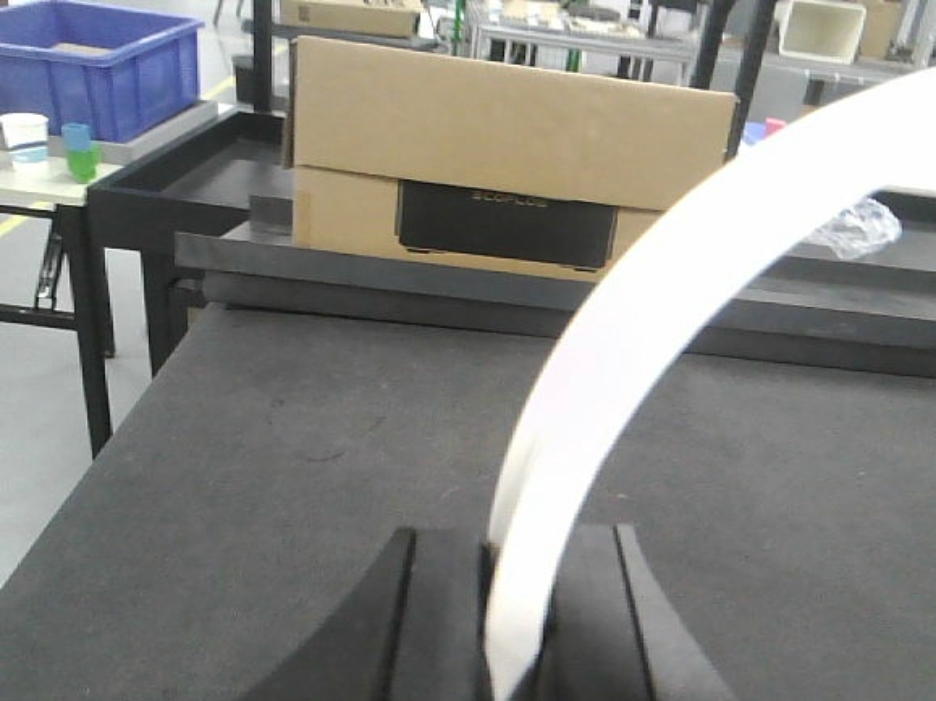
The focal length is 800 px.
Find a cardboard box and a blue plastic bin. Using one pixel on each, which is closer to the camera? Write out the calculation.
Cardboard box: at (443, 160), depth: about 87.9 cm
Blue plastic bin: at (120, 89), depth: about 138.6 cm
Comparison: 87.9 < 138.6
Answer: cardboard box
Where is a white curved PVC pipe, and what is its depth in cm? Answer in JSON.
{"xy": [746, 217], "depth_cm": 8.8}
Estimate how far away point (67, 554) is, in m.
0.562
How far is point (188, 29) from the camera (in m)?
1.660
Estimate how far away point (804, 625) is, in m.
0.591
